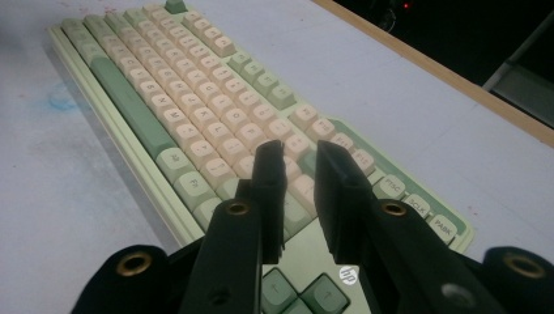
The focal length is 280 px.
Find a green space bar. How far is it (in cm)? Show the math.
Pixel: (150, 134)
Opposite edges: (120, 113), (140, 98)
Span in the image = sqrt((140 - 120)^2 + (113 - 98)^2) = 25 px
Actual span: about 1.8 cm
Distance = focal length * actual span / span in the image = 280 * 1.8 / 25 = 20.2 cm
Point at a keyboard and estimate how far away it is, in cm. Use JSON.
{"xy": [190, 101], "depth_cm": 21.6}
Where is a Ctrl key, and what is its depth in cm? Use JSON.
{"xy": [324, 297], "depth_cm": 14.1}
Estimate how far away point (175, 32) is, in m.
0.271
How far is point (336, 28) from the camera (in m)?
0.434
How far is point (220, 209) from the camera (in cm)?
7.3
